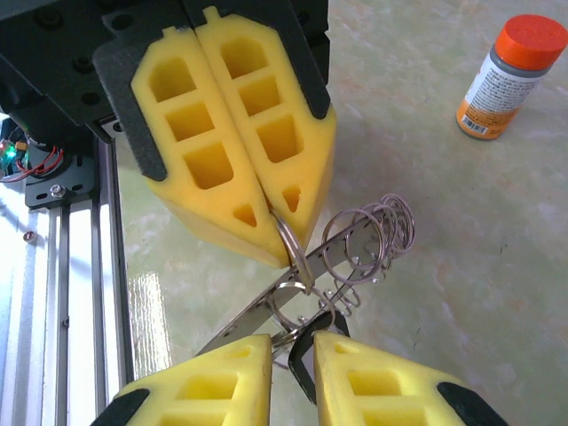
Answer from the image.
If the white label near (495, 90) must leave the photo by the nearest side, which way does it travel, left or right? right
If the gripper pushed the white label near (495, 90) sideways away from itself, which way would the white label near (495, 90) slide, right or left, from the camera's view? right
